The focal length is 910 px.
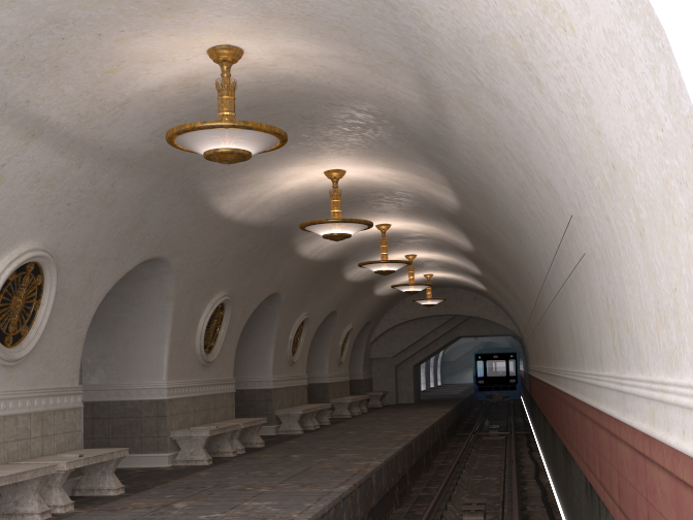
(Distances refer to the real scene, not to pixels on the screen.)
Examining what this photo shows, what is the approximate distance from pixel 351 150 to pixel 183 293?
3696 mm

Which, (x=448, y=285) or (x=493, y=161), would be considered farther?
(x=448, y=285)

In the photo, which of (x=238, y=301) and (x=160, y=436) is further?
(x=238, y=301)

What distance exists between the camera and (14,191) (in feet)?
27.4

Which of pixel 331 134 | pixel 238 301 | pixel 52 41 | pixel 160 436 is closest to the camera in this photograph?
pixel 52 41

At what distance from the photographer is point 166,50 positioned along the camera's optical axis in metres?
7.64

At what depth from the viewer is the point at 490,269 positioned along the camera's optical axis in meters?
19.1

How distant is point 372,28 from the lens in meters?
6.45

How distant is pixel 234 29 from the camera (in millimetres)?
7328

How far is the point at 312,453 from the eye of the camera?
568 inches

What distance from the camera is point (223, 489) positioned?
33.9 ft

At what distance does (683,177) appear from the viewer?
106 inches

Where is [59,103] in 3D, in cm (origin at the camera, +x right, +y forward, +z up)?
(-239, 780, 130)

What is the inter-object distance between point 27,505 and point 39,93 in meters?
3.83

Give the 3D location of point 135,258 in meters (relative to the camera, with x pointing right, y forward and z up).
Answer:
(-2.59, 11.36, 0.01)

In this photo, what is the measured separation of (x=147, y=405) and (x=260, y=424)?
3139 millimetres

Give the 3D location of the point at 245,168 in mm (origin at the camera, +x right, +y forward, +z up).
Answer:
(-1245, 11487, 1128)

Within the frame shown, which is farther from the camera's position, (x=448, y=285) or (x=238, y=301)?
(x=448, y=285)

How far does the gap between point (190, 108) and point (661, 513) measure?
21.2 ft

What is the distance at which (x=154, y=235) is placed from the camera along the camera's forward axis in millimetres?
11440

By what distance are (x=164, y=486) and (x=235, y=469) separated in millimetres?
1700

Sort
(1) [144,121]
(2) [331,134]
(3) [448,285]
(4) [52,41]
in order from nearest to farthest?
(4) [52,41]
(1) [144,121]
(2) [331,134]
(3) [448,285]

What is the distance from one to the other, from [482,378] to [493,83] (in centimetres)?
3713
